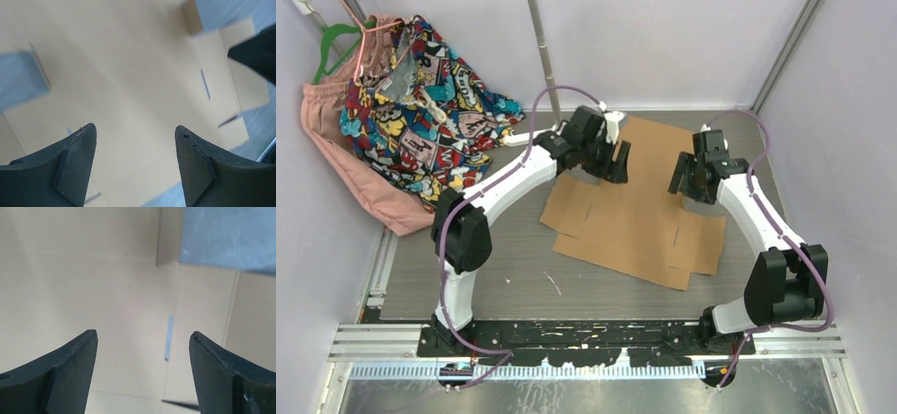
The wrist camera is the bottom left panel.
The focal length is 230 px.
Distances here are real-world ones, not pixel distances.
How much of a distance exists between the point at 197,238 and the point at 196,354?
0.15m

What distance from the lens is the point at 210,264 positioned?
0.24 meters

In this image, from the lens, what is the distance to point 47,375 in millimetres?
79

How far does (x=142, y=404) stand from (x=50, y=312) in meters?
0.18

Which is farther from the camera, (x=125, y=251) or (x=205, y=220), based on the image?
(x=125, y=251)

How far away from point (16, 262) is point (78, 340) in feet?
0.69

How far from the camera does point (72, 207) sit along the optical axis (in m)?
0.25

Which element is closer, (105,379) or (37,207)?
(37,207)

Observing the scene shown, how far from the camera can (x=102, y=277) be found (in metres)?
0.27

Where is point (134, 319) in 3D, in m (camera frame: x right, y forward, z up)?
(-0.003, 0.278, -0.011)

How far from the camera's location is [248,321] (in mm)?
254

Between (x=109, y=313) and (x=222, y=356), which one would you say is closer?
(x=222, y=356)

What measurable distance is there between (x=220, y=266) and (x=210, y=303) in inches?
1.65

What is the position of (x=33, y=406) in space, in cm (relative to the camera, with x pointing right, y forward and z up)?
(-3.1, 6.9, -2.9)

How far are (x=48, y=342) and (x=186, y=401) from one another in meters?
0.20

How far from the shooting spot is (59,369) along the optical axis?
0.09m

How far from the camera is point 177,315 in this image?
26.7 cm

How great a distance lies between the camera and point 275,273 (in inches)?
9.15

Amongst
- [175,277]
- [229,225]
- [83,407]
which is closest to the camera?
[83,407]

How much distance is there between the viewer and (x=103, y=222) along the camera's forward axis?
0.25 metres

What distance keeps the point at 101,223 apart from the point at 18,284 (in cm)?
13.3

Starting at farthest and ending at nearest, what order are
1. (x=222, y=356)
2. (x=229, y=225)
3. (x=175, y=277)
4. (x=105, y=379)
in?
(x=105, y=379), (x=175, y=277), (x=229, y=225), (x=222, y=356)

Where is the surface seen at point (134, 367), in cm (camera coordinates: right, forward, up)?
(-0.4, 30.0, -7.3)
